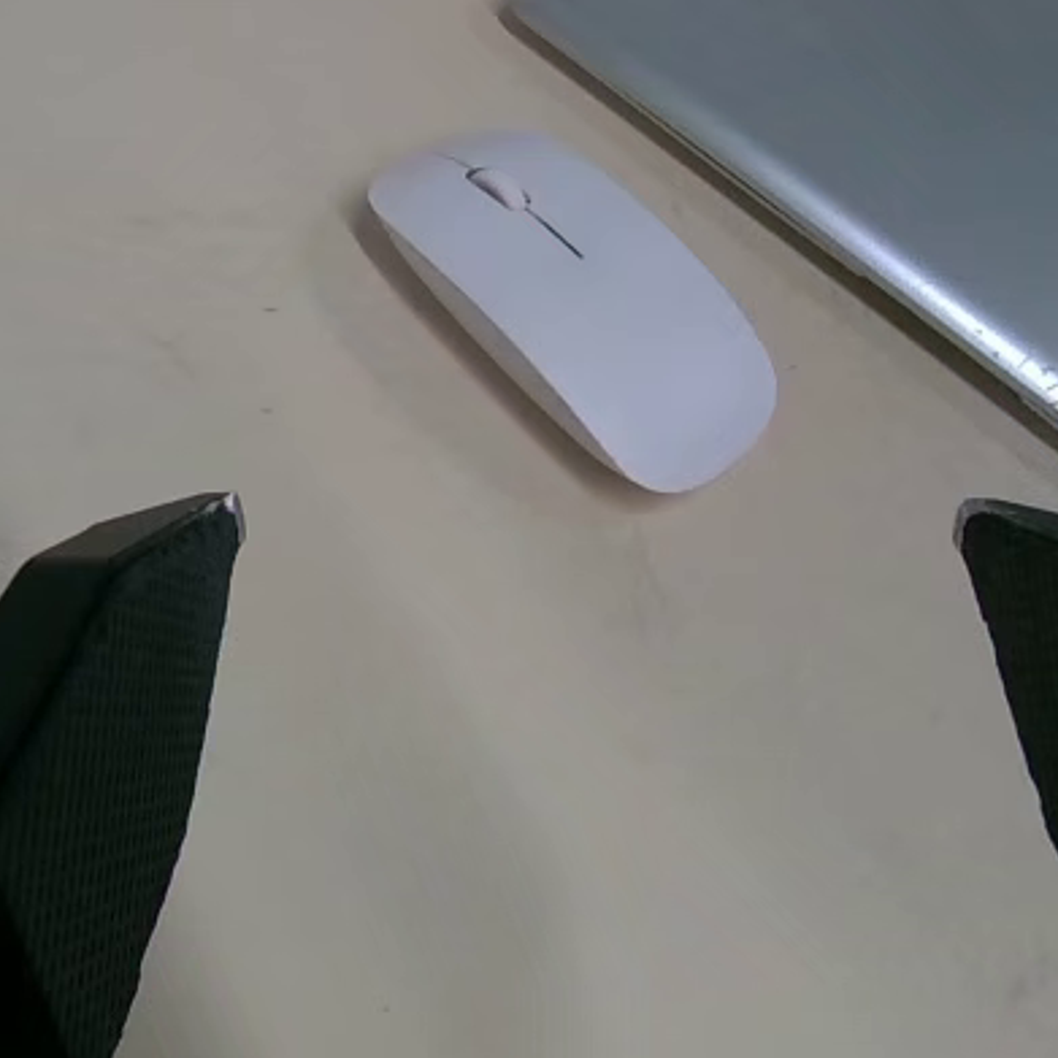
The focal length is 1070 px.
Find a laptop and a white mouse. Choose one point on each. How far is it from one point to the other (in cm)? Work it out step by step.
Laptop: at (1024, 117), depth ≈ 31.6 cm
White mouse: at (556, 266), depth ≈ 24.9 cm
Offset across the image ≈ 15.2 cm
Depth offset = 31.6 - 24.9 = 6.7 cm
Straight-line distance = sqrt(offset across the image^2 + depth offset^2) = sqrt(15.2^2 + 6.7^2) = 16.6 cm
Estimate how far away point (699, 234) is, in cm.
27.1
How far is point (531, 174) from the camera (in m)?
0.26
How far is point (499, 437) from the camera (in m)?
0.23
